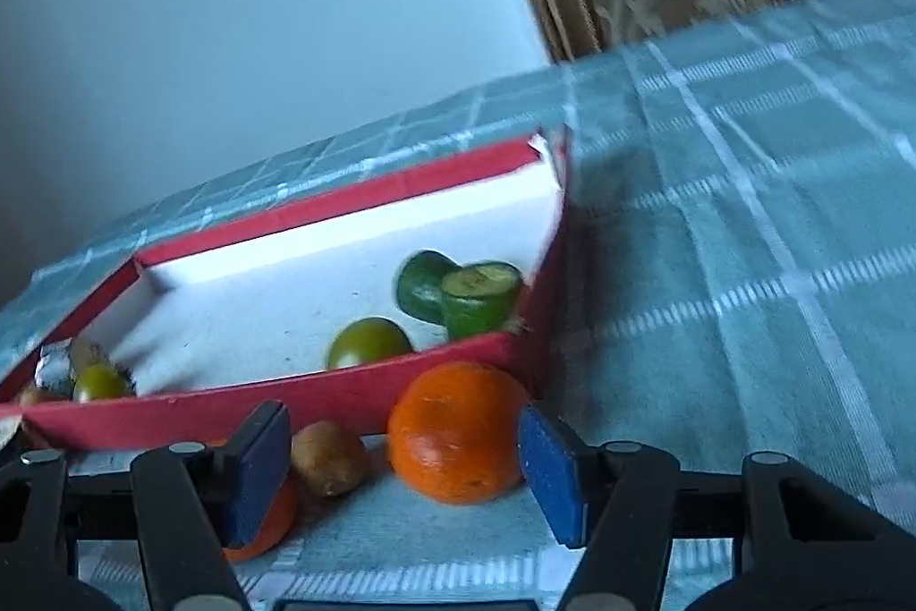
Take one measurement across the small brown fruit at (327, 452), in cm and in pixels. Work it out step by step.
Actual span ≈ 2.7 cm
Opposite edges: (316, 422), (343, 495)
Span in pixels = √((343 - 316)² + (495 - 422)²) = 78 px
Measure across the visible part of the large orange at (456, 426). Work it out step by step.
Actual span ≈ 4.3 cm
Opposite edges: (449, 504), (462, 361)
Span in pixels = √((462 - 449)² + (504 - 361)²) = 144 px
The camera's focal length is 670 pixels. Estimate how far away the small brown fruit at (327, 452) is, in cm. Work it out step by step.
Distance from the camera = focal length × actual span / span in pixels = 670 × 2.7 / 78 = 23.2 cm
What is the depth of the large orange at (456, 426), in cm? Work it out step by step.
Distance from the camera = focal length × actual span / span in pixels = 670 × 4.3 / 144 = 20.0 cm
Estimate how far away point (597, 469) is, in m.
0.096
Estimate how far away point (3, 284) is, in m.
1.073
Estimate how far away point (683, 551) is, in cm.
13.7
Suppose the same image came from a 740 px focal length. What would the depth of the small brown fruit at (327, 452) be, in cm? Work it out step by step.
Distance from the camera = focal length × actual span / span in pixels = 740 × 2.7 / 78 = 25.6 cm
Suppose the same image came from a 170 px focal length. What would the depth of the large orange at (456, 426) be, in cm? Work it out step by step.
Distance from the camera = focal length × actual span / span in pixels = 170 × 4.3 / 144 = 5.1 cm
